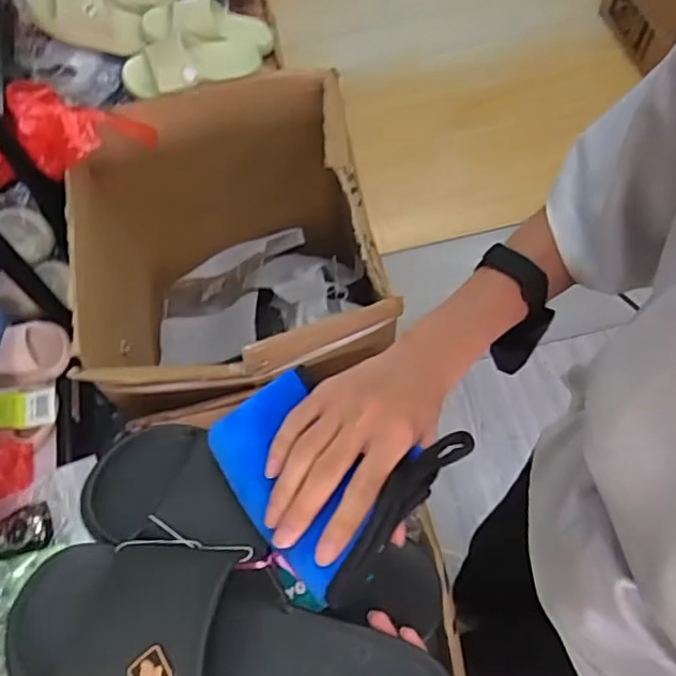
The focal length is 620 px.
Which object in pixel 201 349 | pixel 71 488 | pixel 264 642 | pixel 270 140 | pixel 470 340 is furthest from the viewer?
pixel 201 349

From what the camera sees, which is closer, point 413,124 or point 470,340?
point 470,340

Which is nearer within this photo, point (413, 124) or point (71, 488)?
point (71, 488)

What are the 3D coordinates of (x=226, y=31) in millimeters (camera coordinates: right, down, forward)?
(-201, -551, 1114)

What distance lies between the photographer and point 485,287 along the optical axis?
1.665 feet

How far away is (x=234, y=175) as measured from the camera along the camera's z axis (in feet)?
4.032

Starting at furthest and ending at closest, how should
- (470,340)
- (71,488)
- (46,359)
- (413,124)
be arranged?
(413,124)
(46,359)
(71,488)
(470,340)

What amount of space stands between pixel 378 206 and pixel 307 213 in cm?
90.8

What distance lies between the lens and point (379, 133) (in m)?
2.061

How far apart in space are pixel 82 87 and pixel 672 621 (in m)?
1.104

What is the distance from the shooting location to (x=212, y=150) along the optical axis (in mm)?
1161

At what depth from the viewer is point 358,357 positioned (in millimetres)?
1003

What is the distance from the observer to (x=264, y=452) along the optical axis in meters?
0.419

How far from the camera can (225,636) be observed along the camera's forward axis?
394 millimetres

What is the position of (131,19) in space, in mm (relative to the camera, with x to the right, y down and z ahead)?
(-361, -556, 1081)

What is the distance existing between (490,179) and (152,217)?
1.414 metres

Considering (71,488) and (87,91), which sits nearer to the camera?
(71,488)

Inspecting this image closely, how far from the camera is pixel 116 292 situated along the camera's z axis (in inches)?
52.12

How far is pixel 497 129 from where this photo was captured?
84.77 inches

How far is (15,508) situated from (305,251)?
2.652 ft

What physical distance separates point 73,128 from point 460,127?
1.482m

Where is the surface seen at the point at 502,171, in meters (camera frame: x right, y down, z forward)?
(0.598, -0.606, 2.255)

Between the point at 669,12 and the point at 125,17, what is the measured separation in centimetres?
158.1
